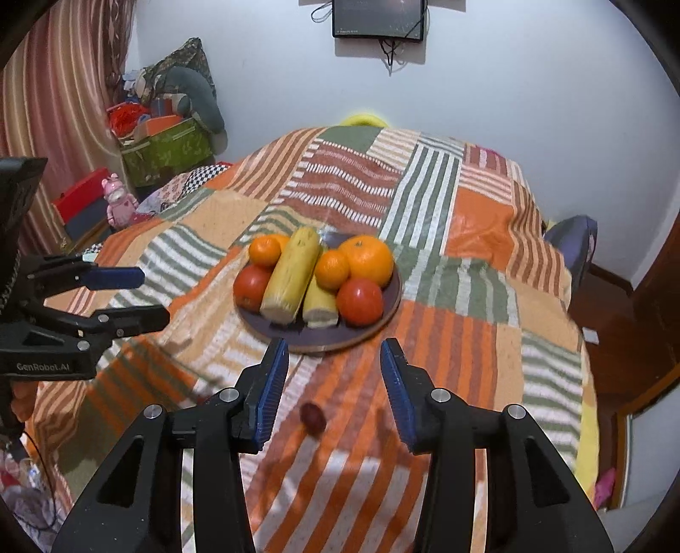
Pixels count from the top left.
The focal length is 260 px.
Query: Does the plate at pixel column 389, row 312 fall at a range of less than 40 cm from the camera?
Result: Yes
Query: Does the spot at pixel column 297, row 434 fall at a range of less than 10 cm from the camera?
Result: No
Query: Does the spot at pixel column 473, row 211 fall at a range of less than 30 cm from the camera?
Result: No
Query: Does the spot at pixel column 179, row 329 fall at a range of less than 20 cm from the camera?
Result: No
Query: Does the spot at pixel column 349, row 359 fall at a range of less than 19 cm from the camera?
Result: No
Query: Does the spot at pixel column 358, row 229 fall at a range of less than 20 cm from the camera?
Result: No
